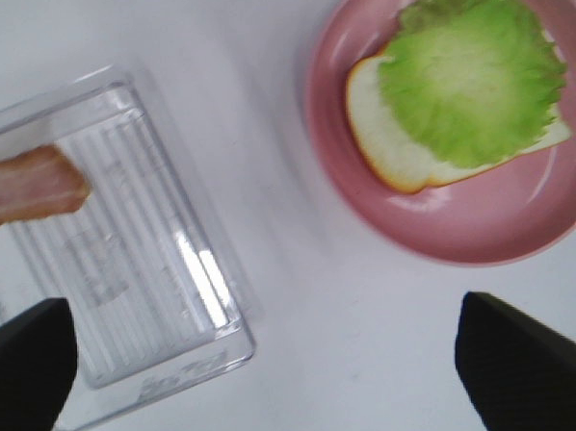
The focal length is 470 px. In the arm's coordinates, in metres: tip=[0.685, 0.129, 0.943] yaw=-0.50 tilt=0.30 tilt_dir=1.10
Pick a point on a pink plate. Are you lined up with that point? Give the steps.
Pink plate: at (497, 215)
Where the gripper would land: (262, 230)
Error right in the picture ~ 0.165 m
Error up in the picture ~ 0.014 m
Picture right, in the arm's axes = (cos(yaw), sin(yaw)) = (cos(-0.50), sin(-0.50)) = (0.878, -0.479)
Picture up, in the arm's axes = (-sin(yaw), cos(yaw)) = (0.479, 0.878)
Move = error right * picture right + error up * picture up = 0.165 * (0.878, -0.479) + 0.014 * (0.479, 0.878) = (0.152, -0.067) m
Target = tip + move = (0.685, 0.129) + (0.152, -0.067) = (0.837, 0.062) m
Distance to move = sqrt(0.152**2 + (-0.067)**2) = 0.166 m
Lined up (within 0.02 m)? 0.166 >= 0.02, so no
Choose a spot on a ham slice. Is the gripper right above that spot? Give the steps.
Ham slice: at (38, 184)
Where the gripper would land: (262, 230)
Error right in the picture ~ -0.153 m
Error up in the picture ~ 0.029 m
Picture right, in the arm's axes = (cos(yaw), sin(yaw)) = (cos(-0.50), sin(-0.50)) = (0.878, -0.479)
Picture up, in the arm's axes = (-sin(yaw), cos(yaw)) = (0.479, 0.878)
Move = error right * picture right + error up * picture up = -0.153 * (0.878, -0.479) + 0.029 * (0.479, 0.878) = (-0.120, 0.099) m
Target = tip + move = (0.685, 0.129) + (-0.120, 0.099) = (0.565, 0.228) m
Distance to move = sqrt((-0.120)**2 + 0.099**2) = 0.156 m
Lined up (within 0.02 m)? 0.156 >= 0.02, so no
